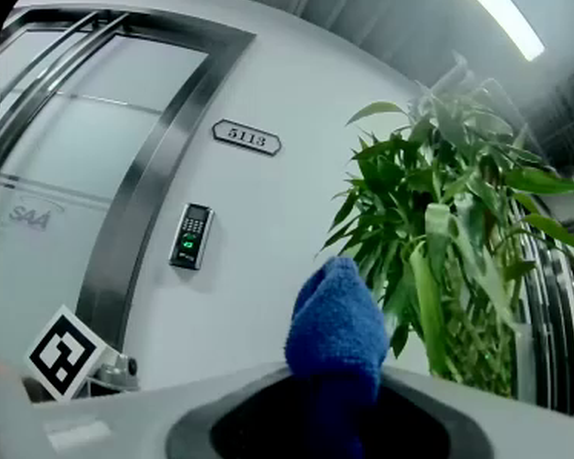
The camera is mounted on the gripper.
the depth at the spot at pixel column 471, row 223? 25.3 centimeters.
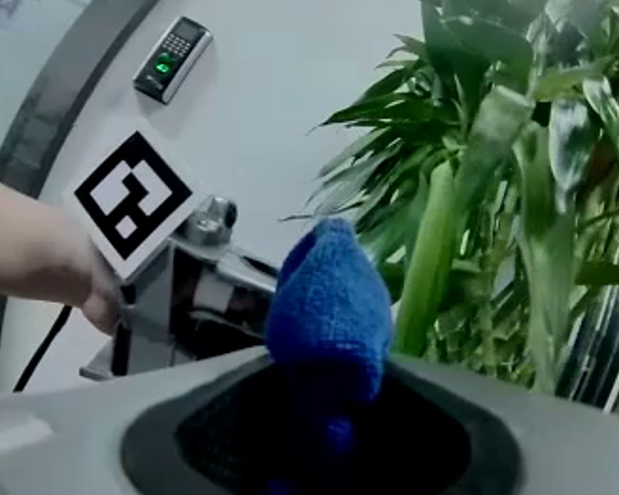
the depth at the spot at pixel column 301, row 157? 61.6 centimeters.
